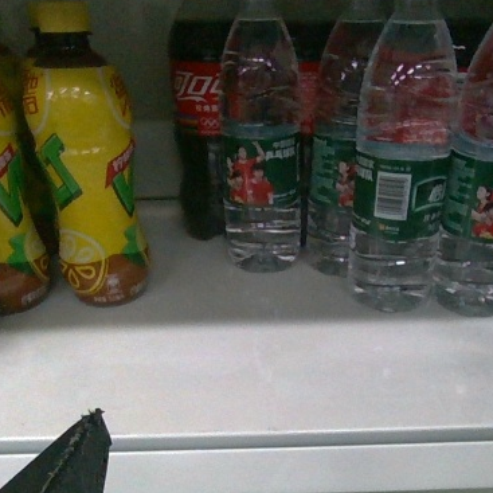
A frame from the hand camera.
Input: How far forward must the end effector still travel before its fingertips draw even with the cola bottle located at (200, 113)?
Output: Roughly 40.2 cm ahead of the tips.
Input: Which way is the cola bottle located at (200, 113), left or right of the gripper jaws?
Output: My answer: left.
